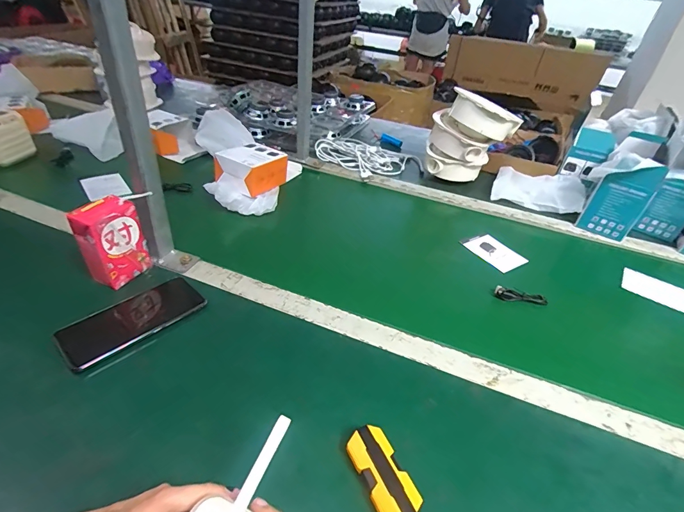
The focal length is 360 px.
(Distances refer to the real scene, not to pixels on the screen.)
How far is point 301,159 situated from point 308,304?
47.2cm

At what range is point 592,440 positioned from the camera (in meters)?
0.379

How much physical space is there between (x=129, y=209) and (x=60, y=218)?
0.269 metres

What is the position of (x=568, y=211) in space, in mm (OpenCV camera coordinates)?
(476, -94, 762)

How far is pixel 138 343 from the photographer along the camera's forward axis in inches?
16.98

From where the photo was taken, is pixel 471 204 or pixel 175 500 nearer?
pixel 175 500

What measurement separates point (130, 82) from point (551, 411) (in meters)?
0.585

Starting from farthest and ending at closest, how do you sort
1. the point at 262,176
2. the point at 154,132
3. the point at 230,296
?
1. the point at 154,132
2. the point at 262,176
3. the point at 230,296

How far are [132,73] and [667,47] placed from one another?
268.3cm

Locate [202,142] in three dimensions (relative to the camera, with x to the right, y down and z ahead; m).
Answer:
(-0.333, -0.272, 0.867)

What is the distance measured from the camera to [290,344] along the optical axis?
0.445m

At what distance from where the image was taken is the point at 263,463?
0.795 ft

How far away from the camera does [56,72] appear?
3.784 ft

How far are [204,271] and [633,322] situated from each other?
0.830m

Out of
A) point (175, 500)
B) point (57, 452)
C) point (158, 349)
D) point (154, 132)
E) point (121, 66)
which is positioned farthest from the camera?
point (154, 132)

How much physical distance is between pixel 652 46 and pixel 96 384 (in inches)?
117.27

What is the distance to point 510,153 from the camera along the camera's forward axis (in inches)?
36.68

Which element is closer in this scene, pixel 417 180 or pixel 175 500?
pixel 175 500

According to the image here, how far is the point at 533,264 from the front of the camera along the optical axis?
0.757 meters

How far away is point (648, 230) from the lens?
742 millimetres

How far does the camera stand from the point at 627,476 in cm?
35.3

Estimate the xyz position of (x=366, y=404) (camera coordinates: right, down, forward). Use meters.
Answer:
(0.026, 0.157, 0.385)

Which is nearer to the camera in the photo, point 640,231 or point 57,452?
point 57,452
